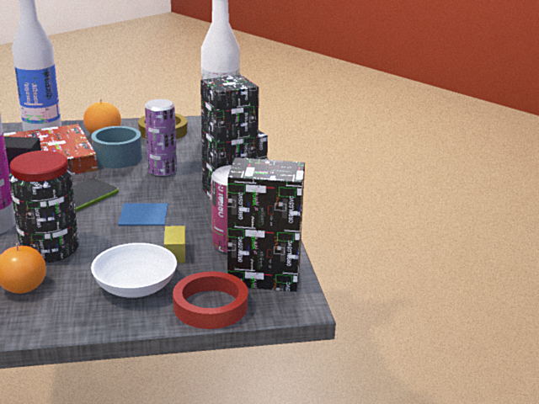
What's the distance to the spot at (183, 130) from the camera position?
5.1 ft

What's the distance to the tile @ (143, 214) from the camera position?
4.1 ft

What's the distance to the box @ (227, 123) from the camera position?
4.0 ft

